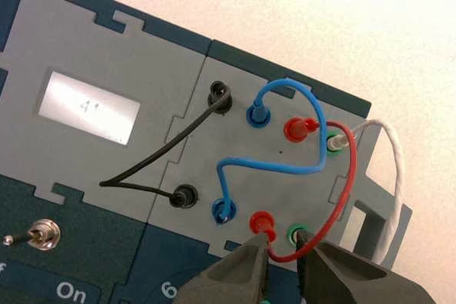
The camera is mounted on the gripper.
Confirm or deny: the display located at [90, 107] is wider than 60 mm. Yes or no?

no

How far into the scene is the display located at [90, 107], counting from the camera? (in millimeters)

184 mm

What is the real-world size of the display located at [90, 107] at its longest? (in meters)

0.052 m

